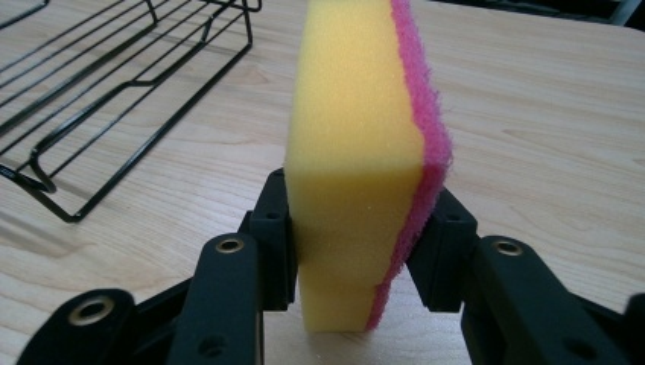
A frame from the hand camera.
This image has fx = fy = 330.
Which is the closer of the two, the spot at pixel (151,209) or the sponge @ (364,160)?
The sponge @ (364,160)

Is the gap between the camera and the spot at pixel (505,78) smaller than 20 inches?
Yes

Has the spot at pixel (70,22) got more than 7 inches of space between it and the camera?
Yes

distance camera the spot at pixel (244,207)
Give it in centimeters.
About 18.7 centimeters

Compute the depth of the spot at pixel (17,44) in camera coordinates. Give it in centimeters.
About 30.0 centimeters

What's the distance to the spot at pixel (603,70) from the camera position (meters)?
About 0.261 meters

